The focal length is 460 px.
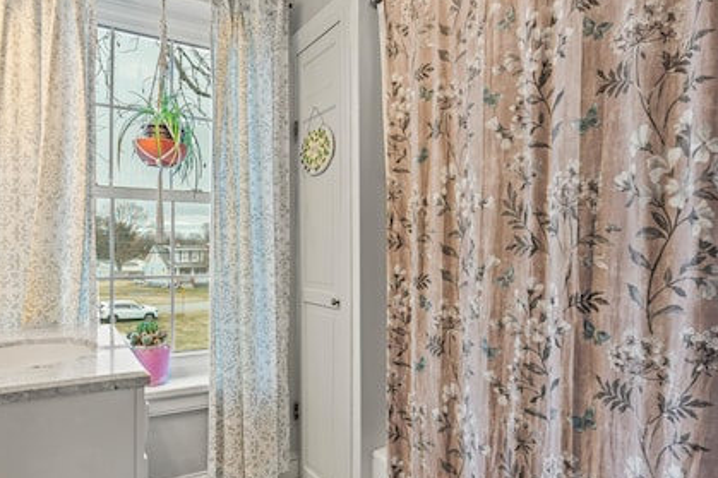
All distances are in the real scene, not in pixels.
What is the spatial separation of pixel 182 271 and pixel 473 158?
1.70 metres

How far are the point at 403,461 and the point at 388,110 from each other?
1.31 m

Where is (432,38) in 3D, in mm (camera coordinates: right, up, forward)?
(245, 668, 1558)

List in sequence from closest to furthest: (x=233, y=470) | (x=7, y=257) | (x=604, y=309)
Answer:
(x=604, y=309) → (x=7, y=257) → (x=233, y=470)

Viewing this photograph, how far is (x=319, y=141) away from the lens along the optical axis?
85.8 inches

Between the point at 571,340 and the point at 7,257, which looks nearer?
the point at 571,340

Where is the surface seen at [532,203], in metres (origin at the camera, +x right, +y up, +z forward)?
(0.44, 0.09, 1.19)

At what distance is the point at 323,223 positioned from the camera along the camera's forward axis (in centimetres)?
218

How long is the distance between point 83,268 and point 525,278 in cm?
172

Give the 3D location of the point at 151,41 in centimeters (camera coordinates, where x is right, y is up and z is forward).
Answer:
(-107, 101, 236)

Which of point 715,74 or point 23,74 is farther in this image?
point 23,74

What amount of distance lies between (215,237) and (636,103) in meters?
1.75

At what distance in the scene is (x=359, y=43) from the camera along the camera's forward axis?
6.29 feet

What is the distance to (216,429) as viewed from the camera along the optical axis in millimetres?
2149

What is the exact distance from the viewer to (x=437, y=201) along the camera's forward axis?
1511mm

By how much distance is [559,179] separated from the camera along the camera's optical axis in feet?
3.65

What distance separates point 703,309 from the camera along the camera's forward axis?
0.86 meters

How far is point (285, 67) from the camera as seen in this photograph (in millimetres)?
2312

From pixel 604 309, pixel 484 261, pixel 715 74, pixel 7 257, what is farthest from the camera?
pixel 7 257

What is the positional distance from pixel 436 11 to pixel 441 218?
69 centimetres

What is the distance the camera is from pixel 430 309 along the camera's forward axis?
1530mm

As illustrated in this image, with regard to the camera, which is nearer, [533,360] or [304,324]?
[533,360]

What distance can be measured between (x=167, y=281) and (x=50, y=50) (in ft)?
3.75
